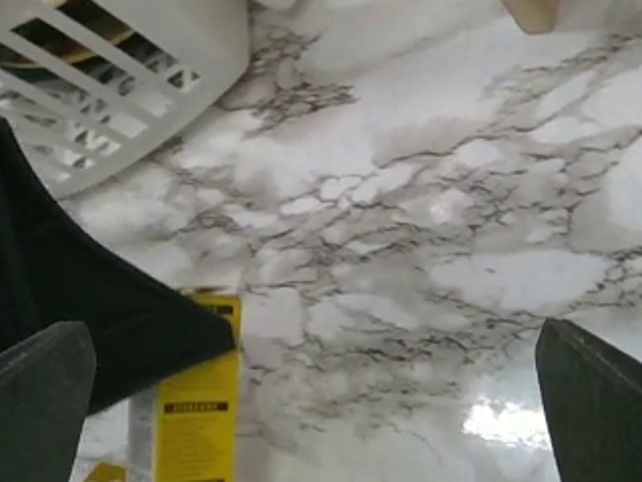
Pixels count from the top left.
- distance from camera to point <514, 336>: 11.9 inches
- farther from viewpoint point <303, 272> vs point <169, 422>: point <303, 272>
- point <572, 145> camera depth: 12.5 inches
